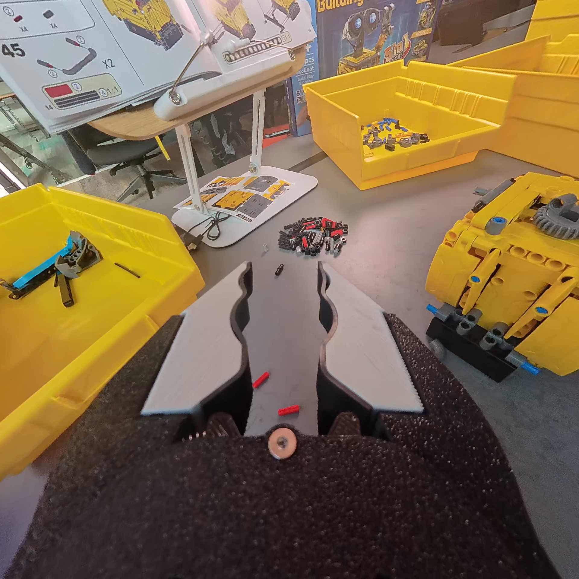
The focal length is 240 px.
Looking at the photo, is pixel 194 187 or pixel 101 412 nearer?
pixel 101 412

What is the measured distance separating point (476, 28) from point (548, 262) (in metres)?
1.09

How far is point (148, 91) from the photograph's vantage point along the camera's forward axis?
218 mm

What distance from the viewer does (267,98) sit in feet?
6.97

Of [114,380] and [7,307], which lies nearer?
[114,380]

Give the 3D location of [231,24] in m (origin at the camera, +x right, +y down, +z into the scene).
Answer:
(-0.066, -0.298, 0.274)

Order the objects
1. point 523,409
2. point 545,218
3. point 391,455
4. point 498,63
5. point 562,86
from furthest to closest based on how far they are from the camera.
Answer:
1. point 498,63
2. point 562,86
3. point 523,409
4. point 545,218
5. point 391,455

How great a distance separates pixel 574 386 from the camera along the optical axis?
0.17 metres

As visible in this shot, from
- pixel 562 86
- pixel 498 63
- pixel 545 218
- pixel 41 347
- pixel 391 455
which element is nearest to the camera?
pixel 391 455

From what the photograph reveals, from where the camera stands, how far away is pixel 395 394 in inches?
2.61

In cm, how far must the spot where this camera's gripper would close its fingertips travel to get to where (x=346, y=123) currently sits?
29.6

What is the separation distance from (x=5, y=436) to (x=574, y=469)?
0.34 m

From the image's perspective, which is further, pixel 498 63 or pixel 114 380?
pixel 498 63

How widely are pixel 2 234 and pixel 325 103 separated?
0.49 metres

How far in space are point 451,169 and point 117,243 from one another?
49.3 cm

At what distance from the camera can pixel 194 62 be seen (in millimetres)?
235

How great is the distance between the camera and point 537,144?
33.7cm

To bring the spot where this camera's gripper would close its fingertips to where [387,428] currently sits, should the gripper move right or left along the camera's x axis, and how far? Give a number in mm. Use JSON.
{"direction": "right", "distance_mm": 24}

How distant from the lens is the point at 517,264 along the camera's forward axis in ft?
0.45

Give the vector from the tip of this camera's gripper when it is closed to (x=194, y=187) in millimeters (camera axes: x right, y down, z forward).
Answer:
(-135, -132, 195)

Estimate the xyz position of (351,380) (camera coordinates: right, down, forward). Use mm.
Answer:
(18, 26, 70)

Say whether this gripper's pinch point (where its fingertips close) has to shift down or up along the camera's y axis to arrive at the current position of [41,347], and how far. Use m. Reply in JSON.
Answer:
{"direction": "down", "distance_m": 0.077}

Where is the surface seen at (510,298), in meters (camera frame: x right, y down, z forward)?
(0.137, 0.006, 0.151)

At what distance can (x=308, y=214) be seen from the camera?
0.36 meters

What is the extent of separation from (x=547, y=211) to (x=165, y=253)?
0.29 m

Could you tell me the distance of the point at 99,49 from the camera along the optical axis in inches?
7.73

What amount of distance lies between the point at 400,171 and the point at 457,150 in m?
0.08
